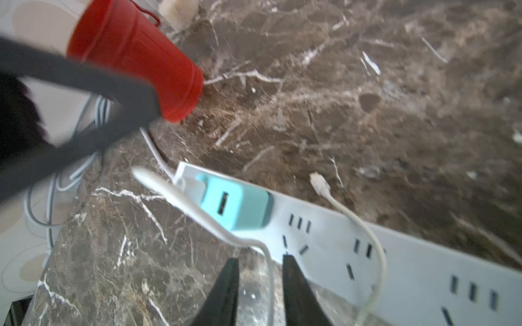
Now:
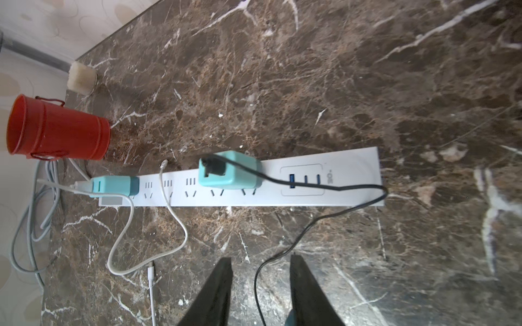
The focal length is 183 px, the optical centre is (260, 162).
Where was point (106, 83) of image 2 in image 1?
[212, 20]
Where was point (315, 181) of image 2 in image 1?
out of view
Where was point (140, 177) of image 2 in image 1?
[277, 196]
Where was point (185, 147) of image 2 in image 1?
[373, 169]
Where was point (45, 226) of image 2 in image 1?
[75, 177]
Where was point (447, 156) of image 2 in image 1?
out of view
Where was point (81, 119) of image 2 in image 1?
[175, 56]
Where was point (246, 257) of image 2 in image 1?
out of view
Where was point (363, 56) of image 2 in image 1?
out of view
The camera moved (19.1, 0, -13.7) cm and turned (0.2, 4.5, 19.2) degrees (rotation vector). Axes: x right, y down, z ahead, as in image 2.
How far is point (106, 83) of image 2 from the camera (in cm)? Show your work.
Same point in image 1: (212, 20)
Lens distortion: small, but non-square pixels can throw off triangulation
Depth ≈ 42.1 cm
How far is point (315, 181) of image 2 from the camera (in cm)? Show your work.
Same point in image 1: out of view, so can't triangulate
Depth ≈ 16.1 cm
